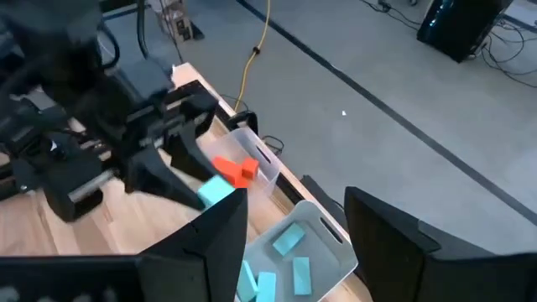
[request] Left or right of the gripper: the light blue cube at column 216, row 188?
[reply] left
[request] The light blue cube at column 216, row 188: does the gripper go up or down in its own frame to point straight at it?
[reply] down
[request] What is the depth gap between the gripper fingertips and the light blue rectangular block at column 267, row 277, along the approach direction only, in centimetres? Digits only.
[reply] 25.5
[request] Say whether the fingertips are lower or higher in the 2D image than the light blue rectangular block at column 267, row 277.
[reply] higher
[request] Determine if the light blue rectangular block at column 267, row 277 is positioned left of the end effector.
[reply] yes
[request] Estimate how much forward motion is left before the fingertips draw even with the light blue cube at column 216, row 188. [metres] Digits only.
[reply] 0.161
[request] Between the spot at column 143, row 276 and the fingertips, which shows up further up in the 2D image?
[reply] the fingertips
